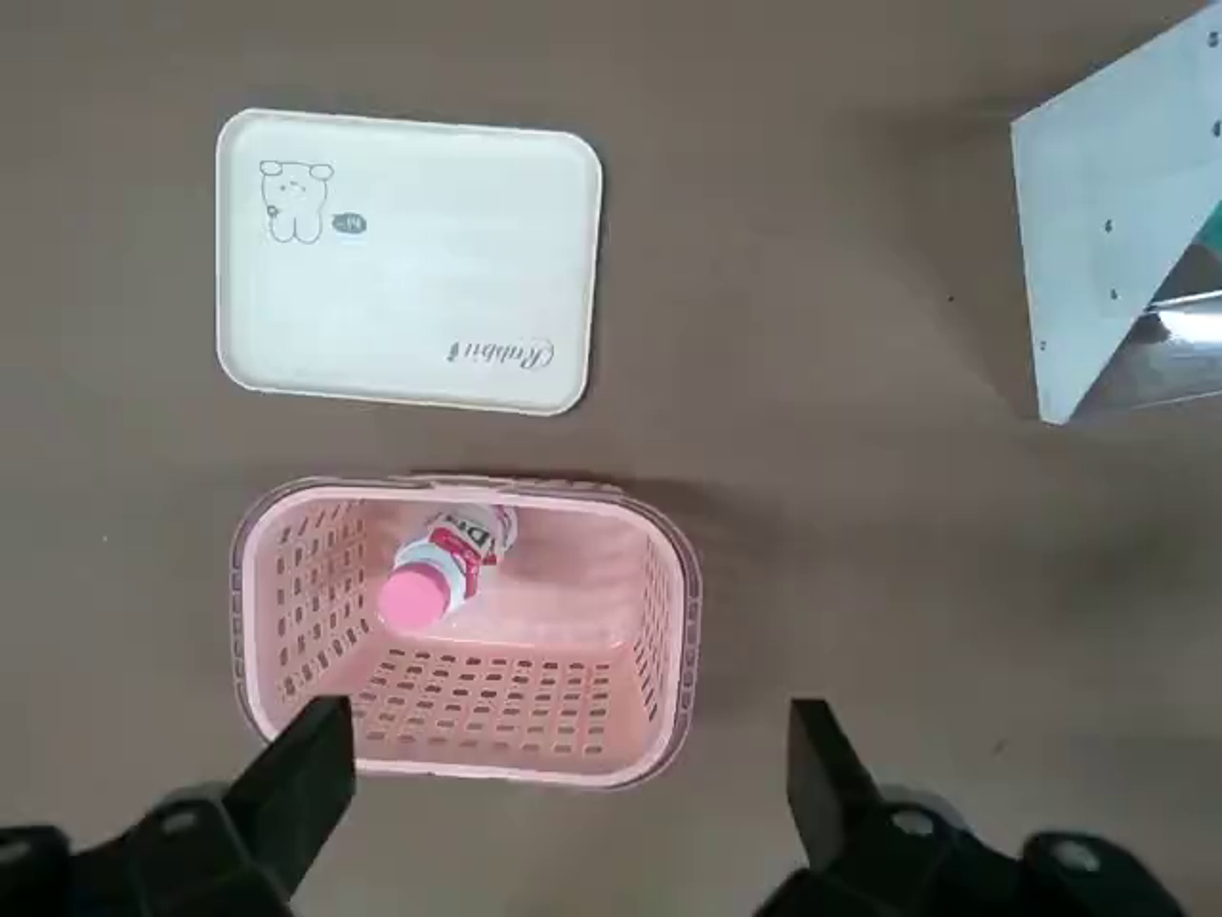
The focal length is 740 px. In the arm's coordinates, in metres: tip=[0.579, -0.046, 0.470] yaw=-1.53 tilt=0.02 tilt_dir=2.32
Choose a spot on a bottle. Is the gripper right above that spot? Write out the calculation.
Bottle: at (434, 577)
Going straight down, the gripper lands at: (623, 450)
Gap right in the image ≈ -0.108 m
Gap up in the image ≈ -0.053 m
Image right, in the arm's axes = (cos(yaw), sin(yaw)) = (cos(-1.53), sin(-1.53)) = (0.041, -0.999)
Image up, in the arm's axes = (-sin(yaw), cos(yaw)) = (0.999, 0.041)
Move = gap right × image right + gap up × image up = -0.108 × (0.041, -0.999) + (-0.053) × (0.999, 0.041) = (-0.057, 0.106) m
Target = tip + move = (0.579, -0.046) + (-0.057, 0.106) = (0.522, 0.060) m
Length of the move = √((-0.057)² + 0.106²) = 0.120 m
Lined up (within 0.02 m)? 0.120 ≥ 0.02, so no
